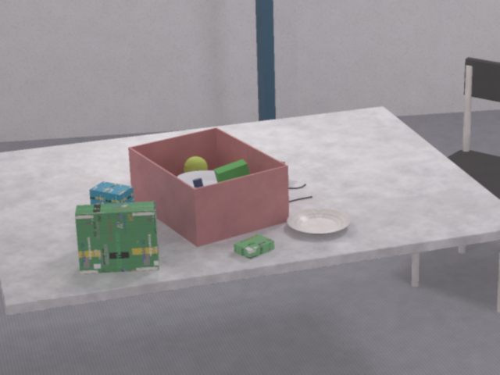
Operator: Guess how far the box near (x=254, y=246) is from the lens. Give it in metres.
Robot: 3.23
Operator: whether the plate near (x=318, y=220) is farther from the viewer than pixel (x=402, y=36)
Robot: nope
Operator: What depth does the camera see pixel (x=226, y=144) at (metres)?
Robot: 3.65
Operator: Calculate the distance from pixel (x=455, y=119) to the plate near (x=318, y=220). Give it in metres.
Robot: 3.45
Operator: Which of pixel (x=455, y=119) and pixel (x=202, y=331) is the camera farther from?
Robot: pixel (x=455, y=119)
